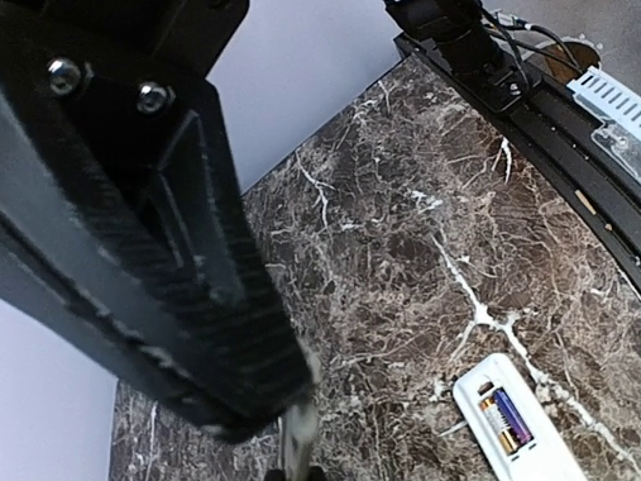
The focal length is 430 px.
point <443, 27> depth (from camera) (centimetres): 39.9
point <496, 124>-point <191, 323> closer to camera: point <191, 323>
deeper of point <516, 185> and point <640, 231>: point <516, 185>
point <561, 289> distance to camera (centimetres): 29.2
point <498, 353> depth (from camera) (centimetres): 28.6
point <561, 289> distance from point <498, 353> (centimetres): 7.0
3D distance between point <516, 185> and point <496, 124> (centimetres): 8.9
